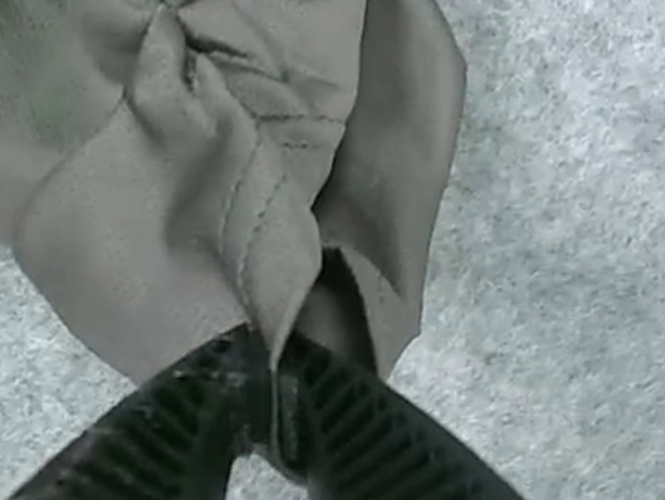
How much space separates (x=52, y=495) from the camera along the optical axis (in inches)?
3.75

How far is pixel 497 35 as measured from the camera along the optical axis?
0.217 meters

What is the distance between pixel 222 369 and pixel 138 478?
27mm

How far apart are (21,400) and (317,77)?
0.121 meters

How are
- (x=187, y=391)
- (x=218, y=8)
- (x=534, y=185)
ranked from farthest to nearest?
(x=534, y=185)
(x=218, y=8)
(x=187, y=391)

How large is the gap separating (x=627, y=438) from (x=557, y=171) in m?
0.092

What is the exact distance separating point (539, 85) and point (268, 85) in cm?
8.1

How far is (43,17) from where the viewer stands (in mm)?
179

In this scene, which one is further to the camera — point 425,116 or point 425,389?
point 425,389

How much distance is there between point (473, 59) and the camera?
0.217 metres

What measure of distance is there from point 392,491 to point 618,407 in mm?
179

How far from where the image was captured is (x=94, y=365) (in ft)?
0.743

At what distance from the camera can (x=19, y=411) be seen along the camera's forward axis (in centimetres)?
22.7

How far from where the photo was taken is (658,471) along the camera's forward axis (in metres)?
0.269

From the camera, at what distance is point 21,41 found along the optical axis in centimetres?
17.9

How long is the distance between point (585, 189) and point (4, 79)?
0.153 meters

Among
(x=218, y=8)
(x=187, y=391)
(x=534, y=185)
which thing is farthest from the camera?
(x=534, y=185)

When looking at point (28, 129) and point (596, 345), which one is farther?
point (596, 345)

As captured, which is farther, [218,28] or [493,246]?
[493,246]

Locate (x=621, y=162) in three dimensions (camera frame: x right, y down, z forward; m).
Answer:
(0.081, -0.025, 0.233)

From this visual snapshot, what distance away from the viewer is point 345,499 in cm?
10.0

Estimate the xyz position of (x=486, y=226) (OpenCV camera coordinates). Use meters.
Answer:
(0.043, -0.007, 0.232)

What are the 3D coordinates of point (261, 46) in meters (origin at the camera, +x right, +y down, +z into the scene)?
(-0.016, -0.045, 0.181)
